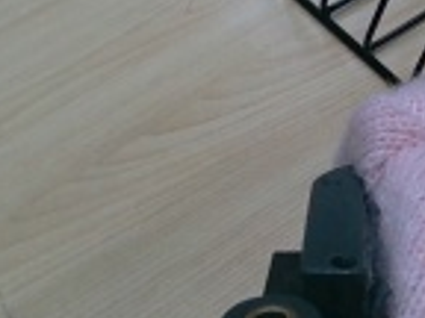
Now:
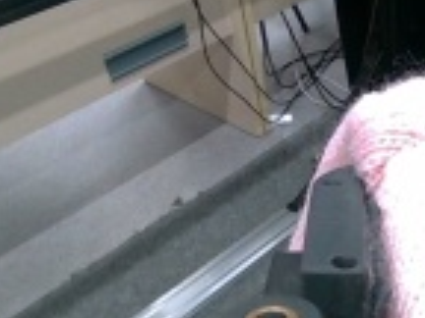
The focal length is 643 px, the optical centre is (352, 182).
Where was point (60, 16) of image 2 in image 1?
out of view
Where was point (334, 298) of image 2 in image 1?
on the gripper
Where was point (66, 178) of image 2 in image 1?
out of view
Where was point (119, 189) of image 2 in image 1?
out of view
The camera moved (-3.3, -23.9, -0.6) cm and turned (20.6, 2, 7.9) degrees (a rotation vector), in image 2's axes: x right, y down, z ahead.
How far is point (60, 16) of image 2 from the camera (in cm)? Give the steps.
Same point in image 1: out of view, so can't triangulate
Depth by eye ≈ 125.2 cm
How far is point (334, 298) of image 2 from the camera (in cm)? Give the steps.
Same point in image 1: it moves with the camera, so can't triangulate
Depth by eye ≈ 7.8 cm
